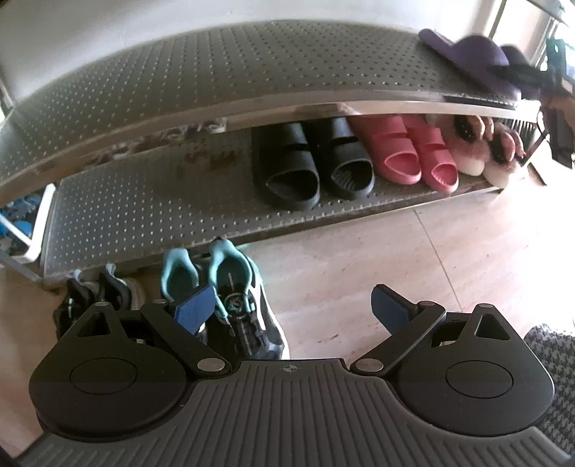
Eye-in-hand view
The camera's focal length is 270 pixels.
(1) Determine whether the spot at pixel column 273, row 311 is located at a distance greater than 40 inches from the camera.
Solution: No
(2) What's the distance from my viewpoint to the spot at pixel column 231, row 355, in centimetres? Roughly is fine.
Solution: 35 centimetres
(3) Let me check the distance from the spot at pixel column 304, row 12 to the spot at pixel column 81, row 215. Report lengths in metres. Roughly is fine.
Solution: 0.63 metres
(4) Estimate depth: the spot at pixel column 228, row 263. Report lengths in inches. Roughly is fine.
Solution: 16 inches
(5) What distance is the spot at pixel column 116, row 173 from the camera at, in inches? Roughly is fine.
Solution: 20 inches
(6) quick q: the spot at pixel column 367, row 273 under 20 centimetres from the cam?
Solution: No
